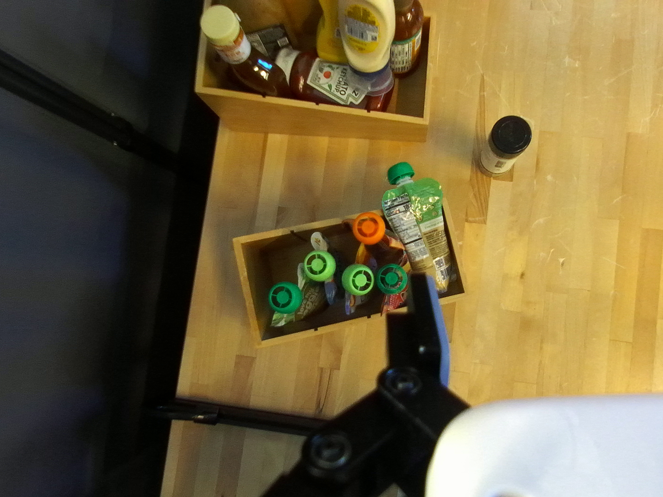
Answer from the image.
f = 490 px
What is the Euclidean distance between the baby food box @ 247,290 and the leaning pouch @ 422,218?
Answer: 22.5cm
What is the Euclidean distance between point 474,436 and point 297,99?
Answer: 61.0cm
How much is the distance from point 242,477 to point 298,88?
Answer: 50.9cm
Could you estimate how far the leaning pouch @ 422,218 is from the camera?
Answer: 57.4cm
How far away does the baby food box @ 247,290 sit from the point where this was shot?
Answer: 58.2cm
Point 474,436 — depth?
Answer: 7.3cm
